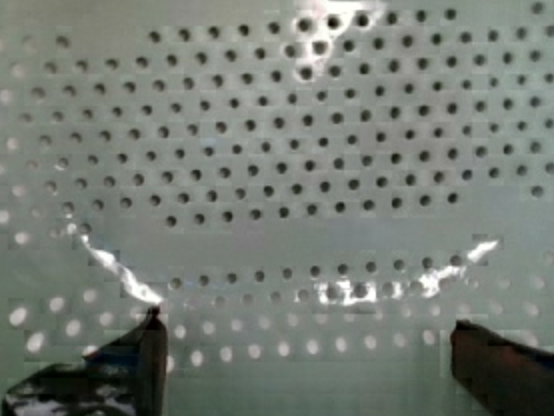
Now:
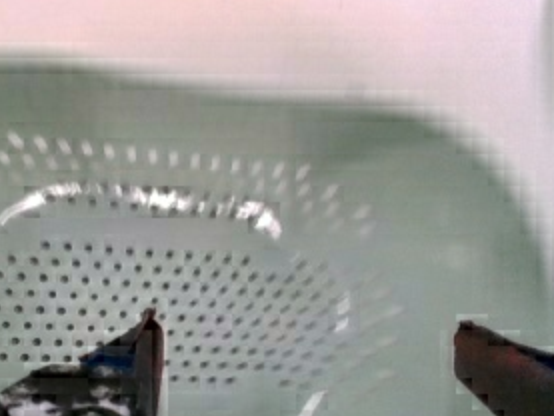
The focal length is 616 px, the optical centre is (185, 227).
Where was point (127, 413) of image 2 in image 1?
on the gripper
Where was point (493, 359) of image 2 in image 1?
on the gripper
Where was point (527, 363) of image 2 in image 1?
on the gripper
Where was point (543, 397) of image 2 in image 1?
on the gripper
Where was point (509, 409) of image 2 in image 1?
on the gripper
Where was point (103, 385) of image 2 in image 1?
on the gripper
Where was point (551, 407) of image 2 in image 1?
on the gripper
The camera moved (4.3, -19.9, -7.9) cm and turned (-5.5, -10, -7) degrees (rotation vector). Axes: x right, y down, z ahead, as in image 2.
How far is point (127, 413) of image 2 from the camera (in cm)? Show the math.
Same point in image 1: it moves with the camera, so can't triangulate
Estimated depth ~ 10.8 cm
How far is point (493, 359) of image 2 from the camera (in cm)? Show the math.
Same point in image 1: it moves with the camera, so can't triangulate
Estimated depth ~ 14.9 cm
